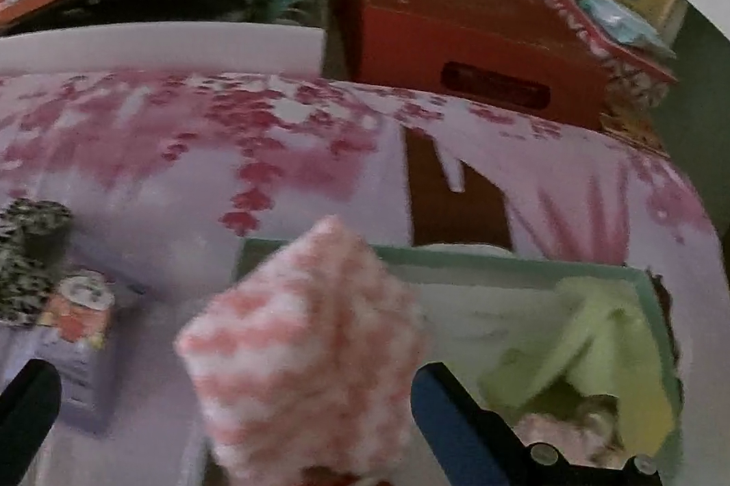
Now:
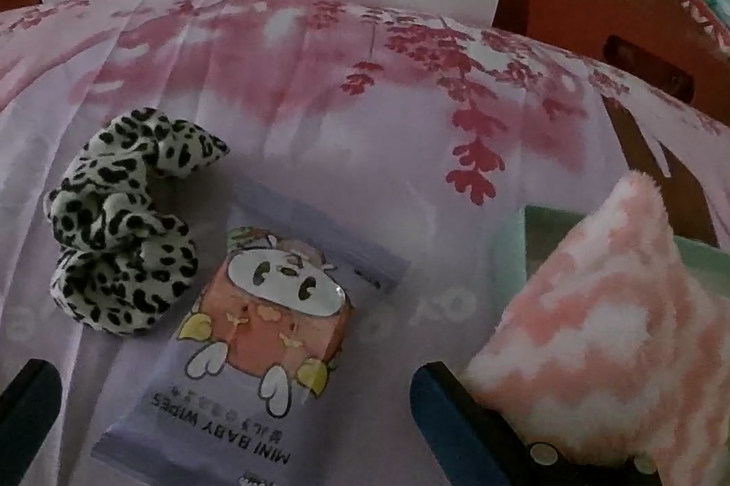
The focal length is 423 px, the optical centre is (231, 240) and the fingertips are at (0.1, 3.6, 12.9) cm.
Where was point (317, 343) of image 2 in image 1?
[99, 325]
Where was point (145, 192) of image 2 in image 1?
[22, 247]
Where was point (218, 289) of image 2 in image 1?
[55, 298]
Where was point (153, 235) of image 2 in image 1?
[26, 271]
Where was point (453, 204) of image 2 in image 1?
[221, 237]
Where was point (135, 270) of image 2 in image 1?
[18, 290]
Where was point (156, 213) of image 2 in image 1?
[27, 259]
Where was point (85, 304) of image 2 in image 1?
out of view
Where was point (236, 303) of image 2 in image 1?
[63, 305]
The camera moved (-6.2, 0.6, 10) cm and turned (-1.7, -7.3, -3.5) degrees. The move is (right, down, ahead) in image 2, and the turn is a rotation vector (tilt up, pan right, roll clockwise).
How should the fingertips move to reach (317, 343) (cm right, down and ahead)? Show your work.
Match in image 1: (99, 325)
Lens distortion: too large to triangulate
Estimated depth ≈ 10.1 cm
Right of the camera = (x − centre x) × depth / focal length = (317 − 231) × 10.1 / 423 = 2.1 cm
Down from the camera = (y − centre y) × depth / focal length = (343 − 240) × 10.1 / 423 = 2.5 cm
From the fingertips = (right, down, depth) − fingertips = (2.1, 2.5, 10.1) − (0.1, 3.6, 12.9) = (2.0, -1.1, -2.8) cm
Between the fingers? maybe
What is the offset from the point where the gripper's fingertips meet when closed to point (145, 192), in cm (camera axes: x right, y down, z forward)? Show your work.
Match in image 1: (22, 247)
Lens distortion: too large to triangulate
Estimated depth ≈ 12.6 cm
Right of the camera = (x − centre x) × depth / focal length = (145 − 231) × 12.6 / 423 = -2.6 cm
Down from the camera = (y − centre y) × depth / focal length = (192 − 240) × 12.6 / 423 = -1.4 cm
From the fingertips = (right, down, depth) − fingertips = (-2.6, -1.4, 12.6) − (0.1, 3.6, 12.9) = (-2.7, -5.0, -0.3) cm
Between the fingers? no
